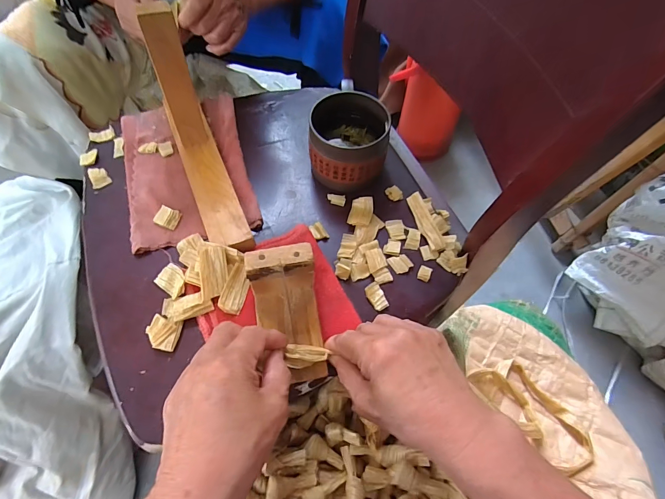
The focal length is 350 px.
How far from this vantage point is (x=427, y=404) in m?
0.242

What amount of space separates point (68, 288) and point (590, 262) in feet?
3.142

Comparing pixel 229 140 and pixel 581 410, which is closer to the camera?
pixel 229 140

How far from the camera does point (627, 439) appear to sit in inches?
23.31

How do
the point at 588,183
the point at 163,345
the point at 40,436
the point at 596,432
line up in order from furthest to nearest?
the point at 588,183 > the point at 596,432 > the point at 40,436 > the point at 163,345

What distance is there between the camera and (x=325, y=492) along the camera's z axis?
0.335 meters

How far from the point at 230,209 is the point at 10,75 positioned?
440 millimetres

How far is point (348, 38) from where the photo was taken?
1.537ft

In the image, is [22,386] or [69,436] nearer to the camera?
[22,386]

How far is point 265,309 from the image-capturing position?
0.345 m

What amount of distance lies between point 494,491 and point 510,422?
0.046 m

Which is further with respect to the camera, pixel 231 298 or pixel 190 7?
pixel 190 7

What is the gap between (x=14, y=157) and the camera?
1.949 feet

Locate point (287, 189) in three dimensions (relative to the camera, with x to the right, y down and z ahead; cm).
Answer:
(-5.7, -7.6, 44.4)

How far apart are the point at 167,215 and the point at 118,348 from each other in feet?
0.500

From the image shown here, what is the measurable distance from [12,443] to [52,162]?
47.0 centimetres

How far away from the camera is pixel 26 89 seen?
53.8 centimetres

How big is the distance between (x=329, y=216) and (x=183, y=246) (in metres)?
0.172

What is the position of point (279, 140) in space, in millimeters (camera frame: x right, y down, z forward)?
(-73, -150, 482)

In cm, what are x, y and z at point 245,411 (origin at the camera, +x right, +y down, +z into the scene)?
(-5.6, 10.5, 22.6)

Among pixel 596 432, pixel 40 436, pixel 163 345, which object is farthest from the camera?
pixel 596 432

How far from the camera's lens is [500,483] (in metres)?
0.217

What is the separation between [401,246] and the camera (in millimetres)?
409
